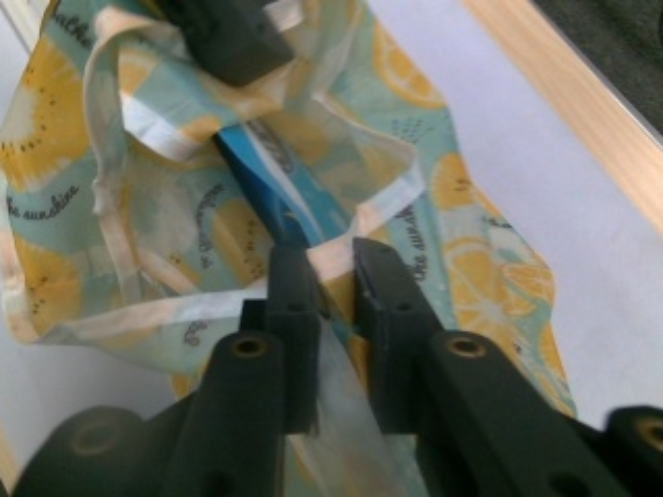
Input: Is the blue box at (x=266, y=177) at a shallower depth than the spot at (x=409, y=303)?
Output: No.
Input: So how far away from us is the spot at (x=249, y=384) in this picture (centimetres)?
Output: 6.0 centimetres.
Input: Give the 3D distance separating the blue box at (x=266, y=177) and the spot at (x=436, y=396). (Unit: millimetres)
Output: 61 millimetres.
